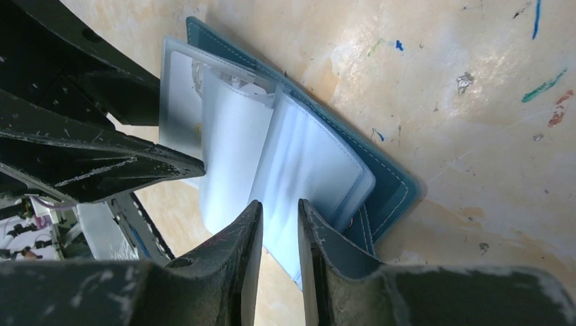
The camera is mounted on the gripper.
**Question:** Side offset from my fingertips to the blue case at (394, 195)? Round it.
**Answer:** Close to 5 centimeters right.

